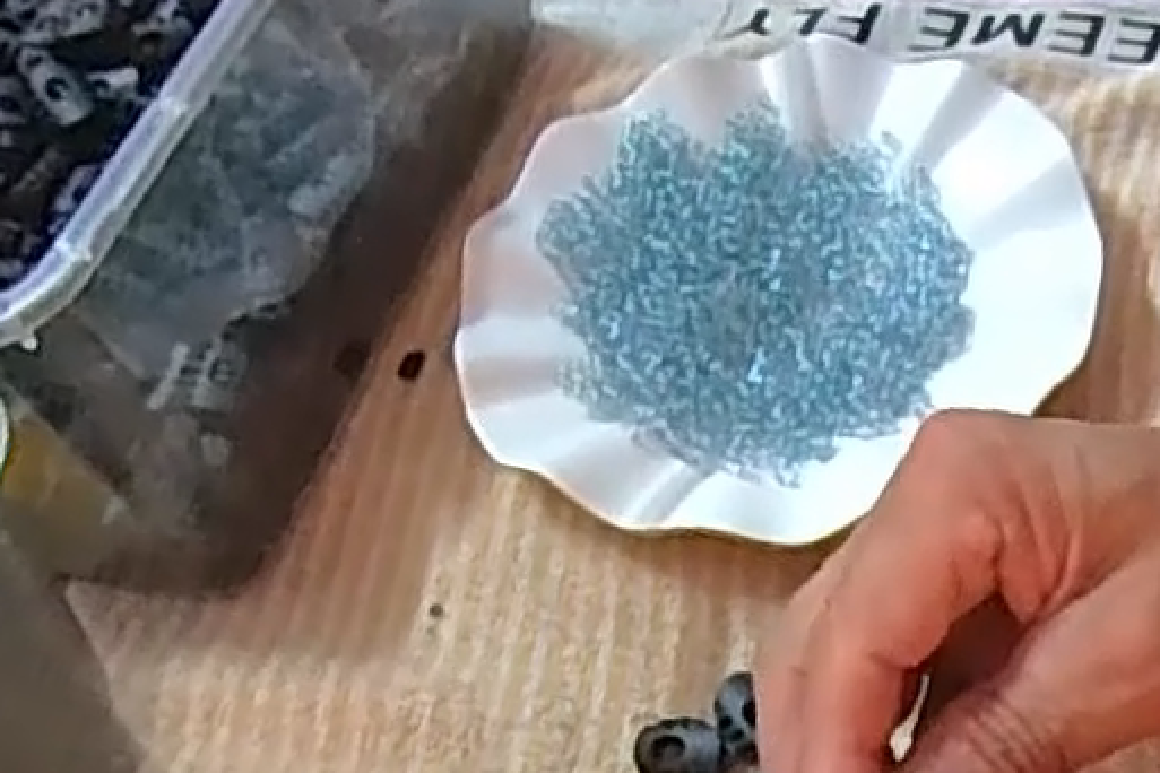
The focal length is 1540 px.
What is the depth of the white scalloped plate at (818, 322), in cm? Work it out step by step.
Endpoints: (462, 290), (1101, 290)
True span ≈ 19.3 cm
Apparent span = 1101 − 462 = 639 px
Distance from the camera = focal length × true span / apparent span = 1540 × 19.3 / 639 = 46.5 cm
